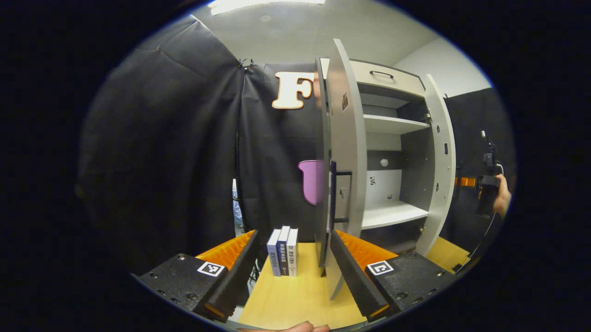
The distance between the lens and the point at (298, 99) is 75 cm.
Between the point at (172, 158) and the point at (349, 269), the lens is nearest to the point at (349, 269).
In camera coordinates, the point at (192, 122) has a depth of 43 cm.
Relative to the camera, the point at (198, 99) sits at a depth of 43 cm.
Relative to the camera, the point at (261, 208) sits at a depth of 79 cm.
In camera coordinates, the point at (354, 99) has a depth of 20 cm.
